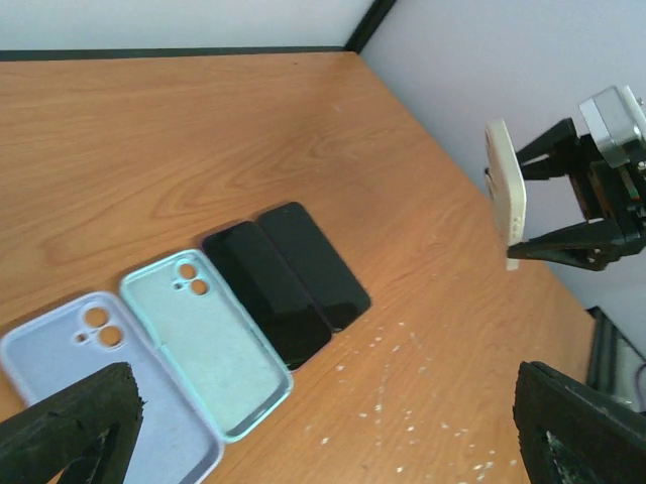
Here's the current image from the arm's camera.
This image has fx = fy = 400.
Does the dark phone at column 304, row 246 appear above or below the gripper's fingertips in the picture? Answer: above
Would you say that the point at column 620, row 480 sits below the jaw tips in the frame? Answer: yes
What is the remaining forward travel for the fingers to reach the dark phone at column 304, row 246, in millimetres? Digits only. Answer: 311
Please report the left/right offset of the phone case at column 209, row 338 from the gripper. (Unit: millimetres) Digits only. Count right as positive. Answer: -93
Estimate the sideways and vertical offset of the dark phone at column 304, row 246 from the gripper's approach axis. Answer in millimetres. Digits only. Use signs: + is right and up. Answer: -22, -109
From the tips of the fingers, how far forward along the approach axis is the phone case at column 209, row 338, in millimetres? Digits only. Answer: 185
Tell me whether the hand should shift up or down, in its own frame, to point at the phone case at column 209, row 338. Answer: down
